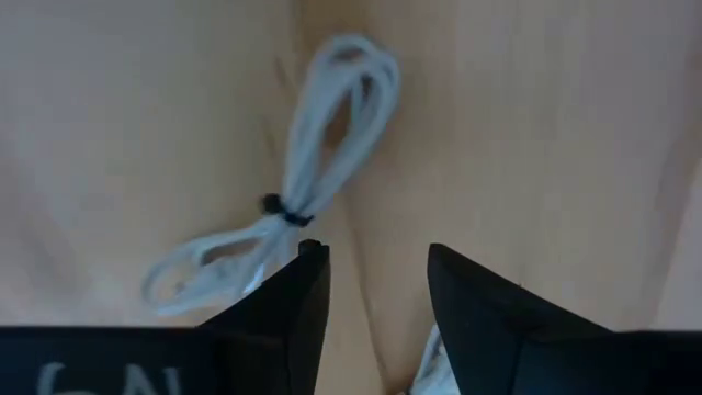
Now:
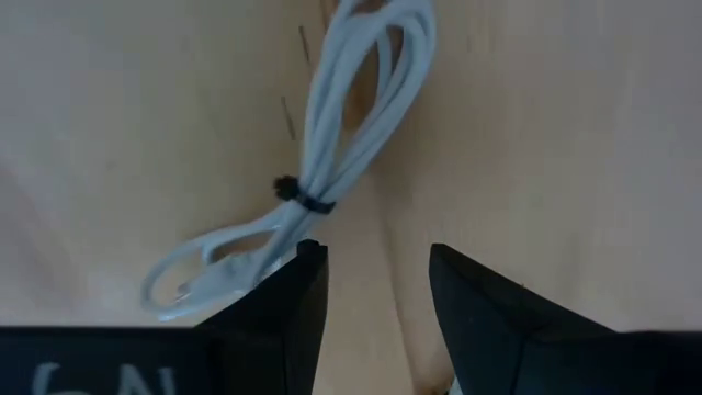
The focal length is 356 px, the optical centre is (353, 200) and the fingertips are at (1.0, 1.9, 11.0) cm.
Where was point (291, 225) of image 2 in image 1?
[275, 235]
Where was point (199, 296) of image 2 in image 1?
[192, 295]
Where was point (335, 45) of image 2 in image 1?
[314, 92]
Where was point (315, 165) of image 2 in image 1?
[296, 186]
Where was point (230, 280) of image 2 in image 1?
[221, 281]
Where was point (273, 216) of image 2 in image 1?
[258, 226]
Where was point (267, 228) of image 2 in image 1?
[253, 236]
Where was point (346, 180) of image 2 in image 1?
[323, 197]
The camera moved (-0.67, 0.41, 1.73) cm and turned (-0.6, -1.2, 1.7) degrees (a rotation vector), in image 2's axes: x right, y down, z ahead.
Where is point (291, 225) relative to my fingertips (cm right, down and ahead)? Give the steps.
Same point in image 1: (275, 235)
Lens distortion: small
Without the rotation = (275, 235) rotated by (0.6, 1.2, -1.7) degrees = (284, 233)
Parallax in y = 233 - 225 = 8 px, too small to triangulate
Estimated depth ≈ 10.7 cm
Right of the camera = (x - centre x) * depth / focal length = (291 - 353) * 10.7 / 356 = -1.9 cm
Down from the camera = (y - centre y) * depth / focal length = (225 - 200) * 10.7 / 356 = 0.8 cm
From the fingertips = (right, down, depth) - fingertips = (-1.9, 0.8, 10.7) - (1.0, 1.9, 11.0) = (-2.9, -1.1, -0.3) cm
Between the fingers? maybe
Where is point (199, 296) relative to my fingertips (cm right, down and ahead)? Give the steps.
Same point in image 1: (192, 295)
Lens distortion: small
Without the rotation = (192, 295) rotated by (0.6, 1.2, -1.7) degrees = (204, 295)
Parallax in x = 204 - 199 = 5 px, too small to triangulate
Estimated depth ≈ 11.9 cm
Right of the camera = (x - centre x) * depth / focal length = (199 - 353) * 11.9 / 356 = -5.1 cm
Down from the camera = (y - centre y) * depth / focal length = (296 - 200) * 11.9 / 356 = 3.2 cm
From the fingertips = (right, down, depth) - fingertips = (-5.1, 3.2, 11.9) - (1.0, 1.9, 11.0) = (-6.1, 1.3, 0.9) cm
Between the fingers? no
